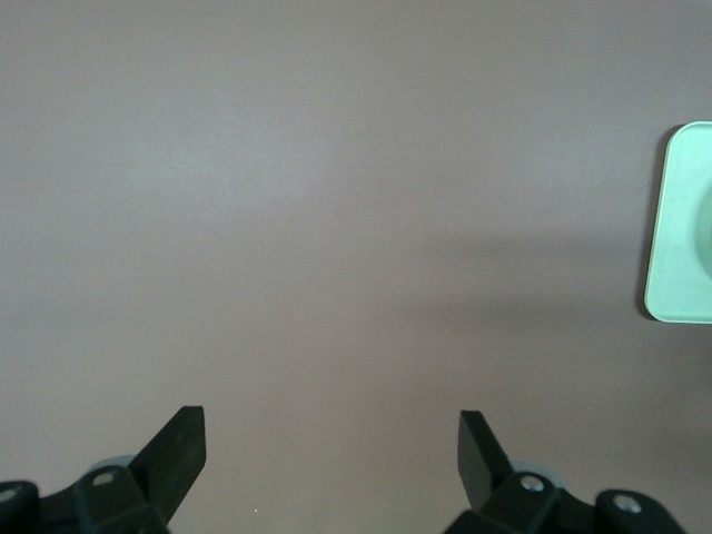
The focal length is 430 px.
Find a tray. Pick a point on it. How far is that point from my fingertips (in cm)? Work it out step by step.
Where the fingertips would meet: pixel (332, 434), depth ≈ 16.4 cm
Tray: pixel (681, 224), depth ≈ 57.2 cm
Forward = object depth − fingertip depth = 57.2 − 16.4 = 40.8 cm
Right of the fingertips ≈ 44.2 cm
Down from the fingertips ≈ -12.6 cm
Distance = √(forward² + right² + down²) = √(40.8² + 44.2² + (-12.6)²) = 61.5 cm
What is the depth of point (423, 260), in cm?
59.5
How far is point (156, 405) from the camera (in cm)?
63.8
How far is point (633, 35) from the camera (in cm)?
54.2
